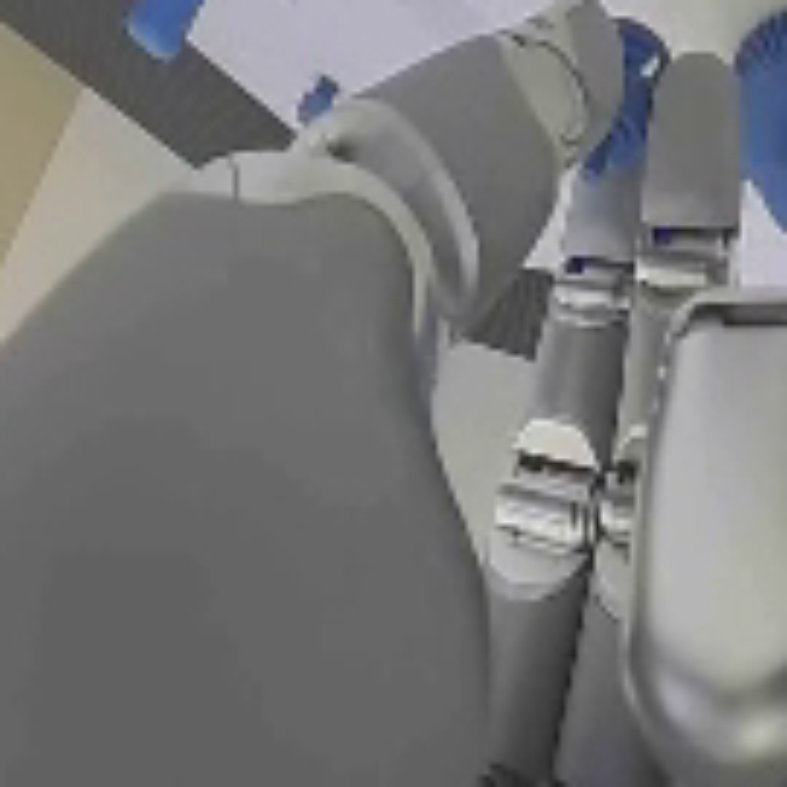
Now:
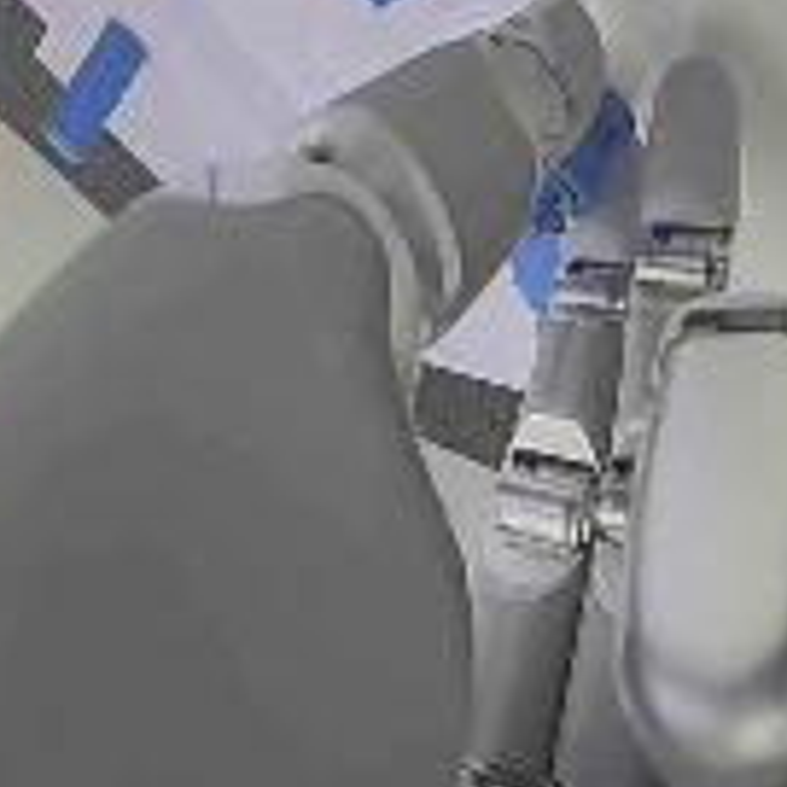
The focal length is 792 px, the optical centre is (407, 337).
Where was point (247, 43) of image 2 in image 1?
out of view
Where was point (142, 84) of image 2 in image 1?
out of view
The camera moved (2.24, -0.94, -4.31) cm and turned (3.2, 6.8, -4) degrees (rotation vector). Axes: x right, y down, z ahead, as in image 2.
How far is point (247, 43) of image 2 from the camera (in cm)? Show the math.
Match in image 1: out of view, so can't triangulate
Estimated depth ≈ 21.8 cm
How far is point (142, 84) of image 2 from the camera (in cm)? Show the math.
Match in image 1: out of view, so can't triangulate
Estimated depth ≈ 26.8 cm
